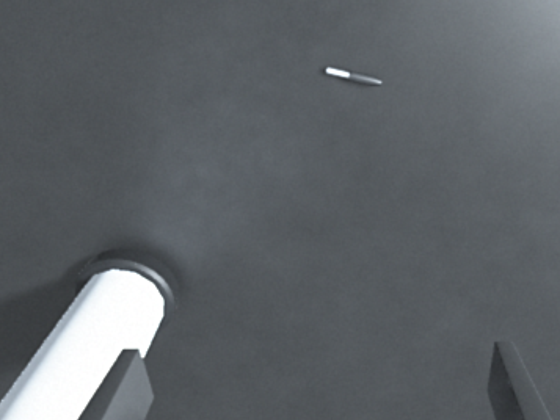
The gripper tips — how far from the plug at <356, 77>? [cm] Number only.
28.7

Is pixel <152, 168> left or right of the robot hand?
left

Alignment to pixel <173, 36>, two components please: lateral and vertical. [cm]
left 12.0, up 3.8

